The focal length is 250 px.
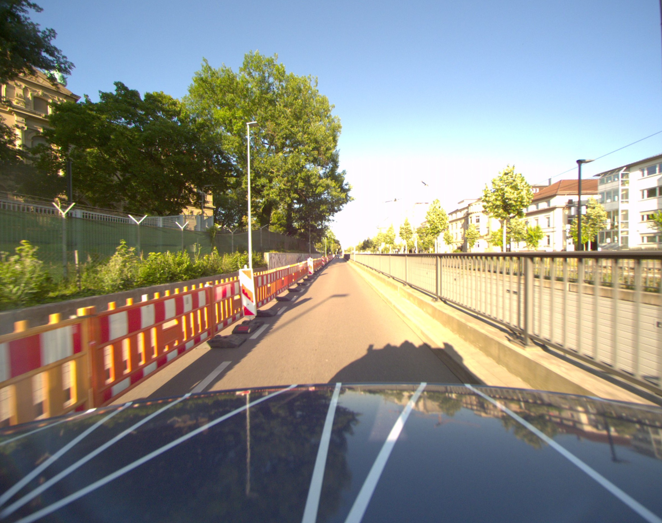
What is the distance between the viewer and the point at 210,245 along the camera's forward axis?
14.5 m

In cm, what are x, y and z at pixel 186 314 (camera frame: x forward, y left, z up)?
(388, 218, -81)

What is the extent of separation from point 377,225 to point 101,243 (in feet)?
168

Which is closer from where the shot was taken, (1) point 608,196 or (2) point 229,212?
(1) point 608,196

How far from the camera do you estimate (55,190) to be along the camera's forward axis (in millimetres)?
18828

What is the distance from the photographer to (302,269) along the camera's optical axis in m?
14.9

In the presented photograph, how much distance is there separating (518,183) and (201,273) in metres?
14.7

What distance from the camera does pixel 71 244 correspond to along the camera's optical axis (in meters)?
7.62

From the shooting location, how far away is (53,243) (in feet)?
23.5

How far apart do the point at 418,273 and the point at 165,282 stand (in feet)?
24.6

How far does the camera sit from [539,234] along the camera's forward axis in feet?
145

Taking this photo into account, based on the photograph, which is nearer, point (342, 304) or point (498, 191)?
point (342, 304)

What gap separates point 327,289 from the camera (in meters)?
12.1

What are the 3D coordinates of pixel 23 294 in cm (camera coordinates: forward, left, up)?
(459, 539, -57)

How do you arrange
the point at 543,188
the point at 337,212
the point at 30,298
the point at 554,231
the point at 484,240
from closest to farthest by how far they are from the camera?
the point at 30,298 < the point at 337,212 < the point at 554,231 < the point at 543,188 < the point at 484,240

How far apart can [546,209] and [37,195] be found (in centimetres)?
7075

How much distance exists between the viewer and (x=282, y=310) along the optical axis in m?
7.86

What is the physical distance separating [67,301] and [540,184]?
8832 cm

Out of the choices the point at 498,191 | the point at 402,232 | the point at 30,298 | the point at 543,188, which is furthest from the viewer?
the point at 543,188

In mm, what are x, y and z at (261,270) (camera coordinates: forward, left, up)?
(16368, 4482, -592)

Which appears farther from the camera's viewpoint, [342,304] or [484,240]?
[484,240]

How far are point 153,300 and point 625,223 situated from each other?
2188 inches

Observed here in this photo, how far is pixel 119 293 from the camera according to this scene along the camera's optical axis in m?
6.39
